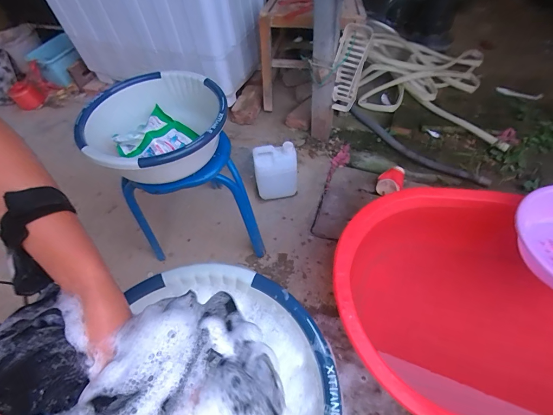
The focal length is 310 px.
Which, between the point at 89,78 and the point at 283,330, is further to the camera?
the point at 89,78

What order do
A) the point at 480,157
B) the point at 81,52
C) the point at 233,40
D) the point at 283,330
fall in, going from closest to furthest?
1. the point at 283,330
2. the point at 480,157
3. the point at 233,40
4. the point at 81,52

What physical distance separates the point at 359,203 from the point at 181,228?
701 millimetres

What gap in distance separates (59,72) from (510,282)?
7.575 feet

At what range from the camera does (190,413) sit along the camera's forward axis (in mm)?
256

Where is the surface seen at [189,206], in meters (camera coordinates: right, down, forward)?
(-0.350, -0.004, 1.256)

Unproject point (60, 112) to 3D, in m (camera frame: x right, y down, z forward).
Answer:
(-1.260, -0.556, 1.822)

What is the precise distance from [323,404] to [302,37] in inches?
67.72

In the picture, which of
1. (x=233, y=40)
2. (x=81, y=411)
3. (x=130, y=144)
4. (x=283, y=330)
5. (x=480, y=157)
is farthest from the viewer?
(x=233, y=40)

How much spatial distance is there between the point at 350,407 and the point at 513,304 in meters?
0.56

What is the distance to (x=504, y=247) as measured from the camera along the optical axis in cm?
92.5

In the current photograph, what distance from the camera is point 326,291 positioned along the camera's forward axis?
1038mm

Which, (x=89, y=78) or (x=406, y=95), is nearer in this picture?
(x=406, y=95)

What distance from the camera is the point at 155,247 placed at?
1047mm

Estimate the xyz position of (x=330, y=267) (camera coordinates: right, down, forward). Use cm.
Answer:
(18.2, 20.1, 105.3)

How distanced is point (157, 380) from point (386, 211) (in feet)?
2.60

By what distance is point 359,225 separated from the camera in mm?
860

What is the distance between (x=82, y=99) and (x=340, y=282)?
6.037 ft

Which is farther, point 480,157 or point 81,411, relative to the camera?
point 480,157

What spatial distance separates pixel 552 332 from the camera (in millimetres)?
849

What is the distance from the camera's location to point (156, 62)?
1.43 meters

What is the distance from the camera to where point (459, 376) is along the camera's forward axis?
917 mm

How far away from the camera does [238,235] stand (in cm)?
117.5
